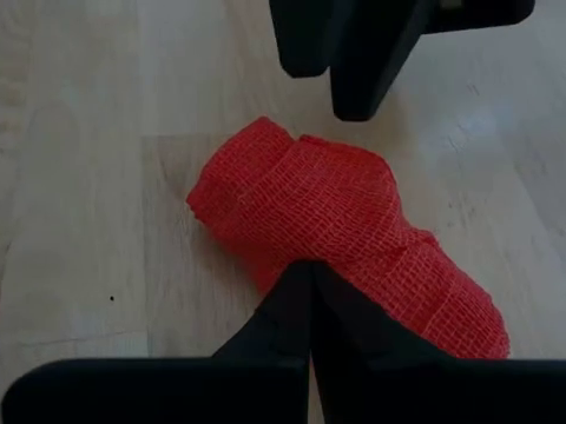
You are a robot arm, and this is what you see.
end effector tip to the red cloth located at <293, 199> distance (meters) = 0.023
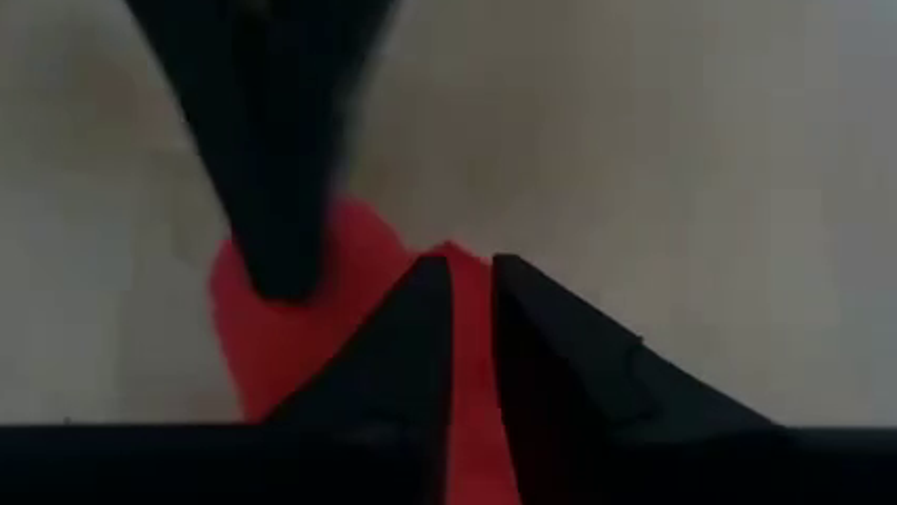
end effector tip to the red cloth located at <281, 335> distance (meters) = 0.047
